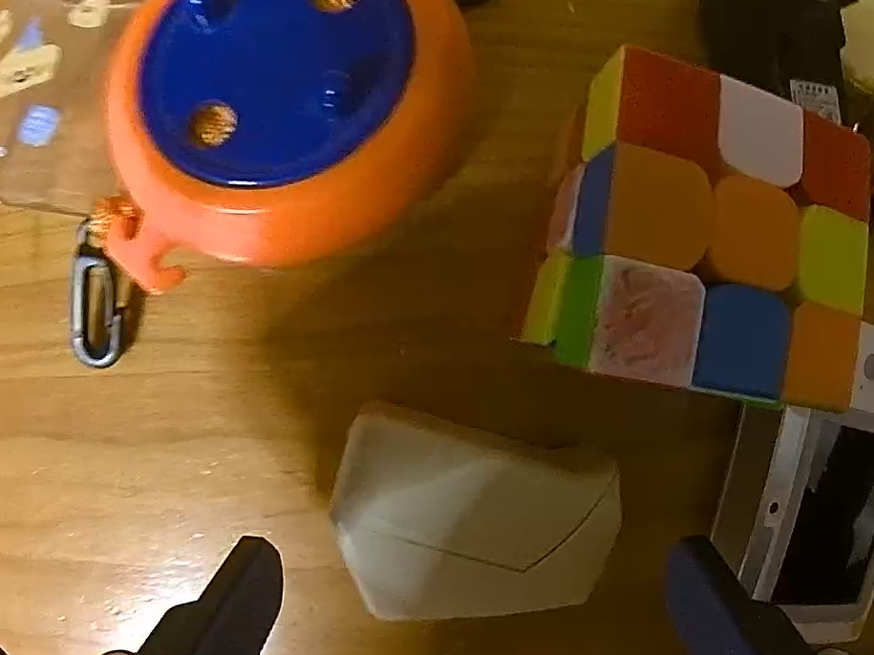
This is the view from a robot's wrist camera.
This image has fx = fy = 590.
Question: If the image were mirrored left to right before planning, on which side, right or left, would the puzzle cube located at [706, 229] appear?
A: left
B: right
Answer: A

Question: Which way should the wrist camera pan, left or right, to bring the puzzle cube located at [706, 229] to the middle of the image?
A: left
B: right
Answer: B

